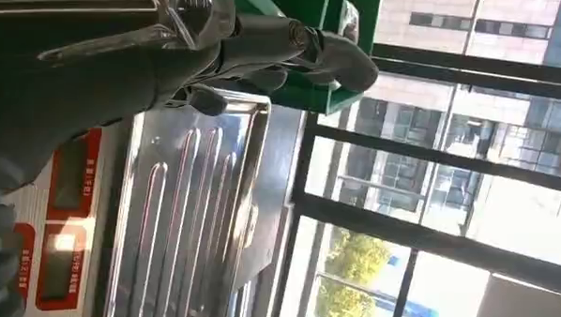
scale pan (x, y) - 188,233
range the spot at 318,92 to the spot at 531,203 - 2.30 m.
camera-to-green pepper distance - Green pepper not found.
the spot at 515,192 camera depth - 2.48 m.
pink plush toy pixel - Not in this picture.
